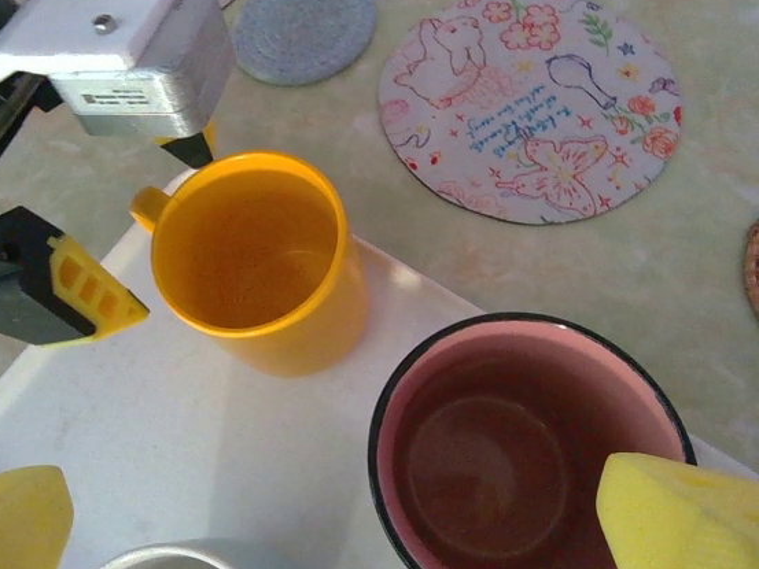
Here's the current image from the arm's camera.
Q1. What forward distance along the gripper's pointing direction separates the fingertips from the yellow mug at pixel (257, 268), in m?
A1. Around 0.211 metres.

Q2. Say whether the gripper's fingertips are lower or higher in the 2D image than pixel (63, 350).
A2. Lower.

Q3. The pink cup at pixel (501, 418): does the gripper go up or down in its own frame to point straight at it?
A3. Down.

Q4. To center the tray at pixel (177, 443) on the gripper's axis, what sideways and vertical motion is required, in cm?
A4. Left by 8.0 centimetres, down by 12.9 centimetres.

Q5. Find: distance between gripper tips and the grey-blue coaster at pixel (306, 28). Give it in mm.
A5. Around 358 millimetres.

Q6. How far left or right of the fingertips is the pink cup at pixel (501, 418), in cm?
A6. Right by 8.3 centimetres.

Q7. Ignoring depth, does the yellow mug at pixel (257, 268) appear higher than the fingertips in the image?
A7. Yes.

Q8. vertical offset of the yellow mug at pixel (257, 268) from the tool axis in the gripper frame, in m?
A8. Down by 0.052 metres.

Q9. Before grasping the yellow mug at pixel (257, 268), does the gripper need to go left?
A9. Yes.

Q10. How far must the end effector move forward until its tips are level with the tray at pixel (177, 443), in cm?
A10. Around 15.3 centimetres.

